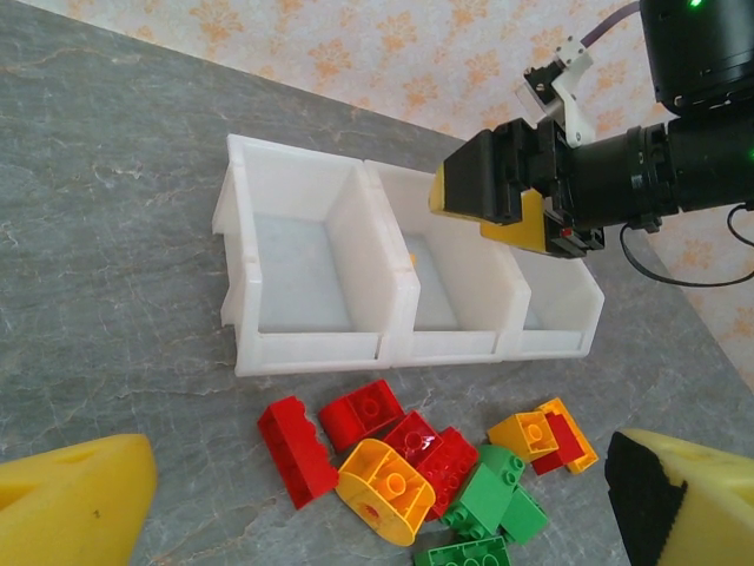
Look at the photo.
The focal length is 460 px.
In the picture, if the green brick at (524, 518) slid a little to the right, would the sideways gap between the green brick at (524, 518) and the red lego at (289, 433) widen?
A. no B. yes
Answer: B
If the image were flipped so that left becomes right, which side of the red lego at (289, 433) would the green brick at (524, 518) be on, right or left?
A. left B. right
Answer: A
